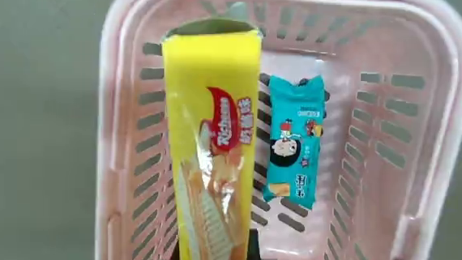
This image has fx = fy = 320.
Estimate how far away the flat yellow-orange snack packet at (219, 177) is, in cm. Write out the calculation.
True size ~ 2.5 cm
Opposite edges: (173, 180), (252, 175)
Size in the image = sqrt((252 - 173)**2 + (180 - 175)**2) = 79 px
Depth = focal length * true size / size in the image = 320 * 2.5 / 79 = 10.1 cm
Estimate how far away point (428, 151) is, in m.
0.173
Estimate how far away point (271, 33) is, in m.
0.258
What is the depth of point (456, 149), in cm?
16.5
